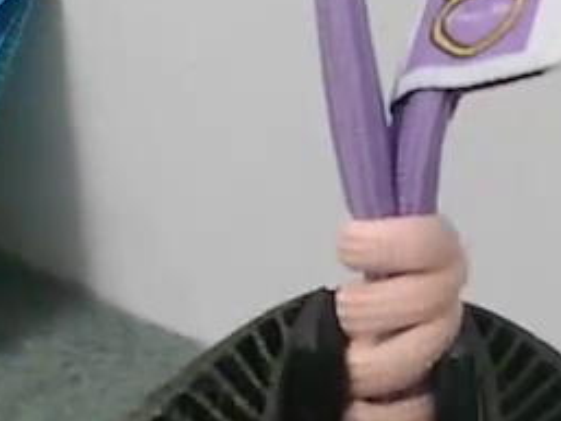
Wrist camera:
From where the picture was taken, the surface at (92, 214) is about 62.7 centimetres away.
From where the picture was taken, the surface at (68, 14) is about 56.0 centimetres away.
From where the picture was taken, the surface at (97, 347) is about 60.6 centimetres away.
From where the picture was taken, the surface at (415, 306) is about 11.6 centimetres away.
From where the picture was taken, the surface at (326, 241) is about 52.5 centimetres away.
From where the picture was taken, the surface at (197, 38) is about 51.4 centimetres away.
